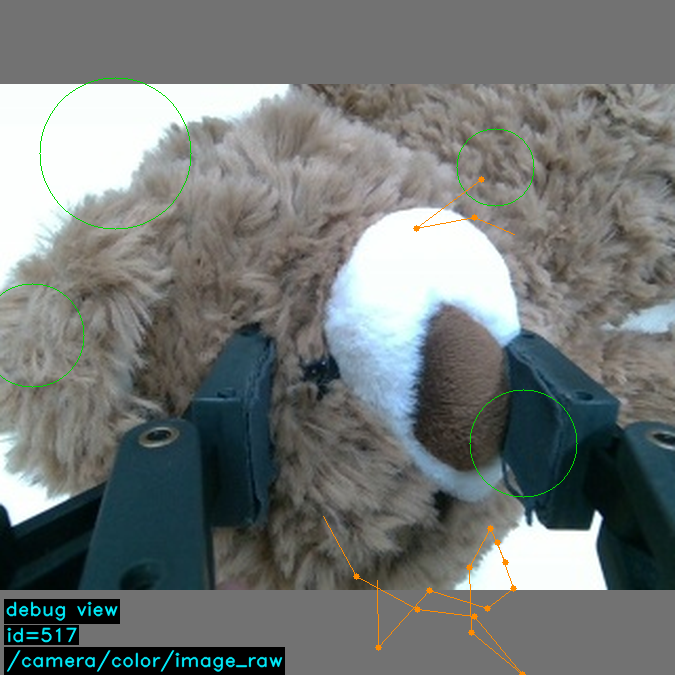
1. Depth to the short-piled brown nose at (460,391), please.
9.2 cm
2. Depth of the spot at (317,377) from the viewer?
9.8 cm
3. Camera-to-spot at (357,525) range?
9.7 cm
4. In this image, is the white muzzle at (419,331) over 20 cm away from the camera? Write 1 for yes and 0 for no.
0
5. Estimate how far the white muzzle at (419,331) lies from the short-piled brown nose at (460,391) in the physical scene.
1.5 cm
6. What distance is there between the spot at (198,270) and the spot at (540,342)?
7.9 cm
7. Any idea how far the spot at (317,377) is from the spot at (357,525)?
3.2 cm
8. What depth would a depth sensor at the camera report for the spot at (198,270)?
11.0 cm
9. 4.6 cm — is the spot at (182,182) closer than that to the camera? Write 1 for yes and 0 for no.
0
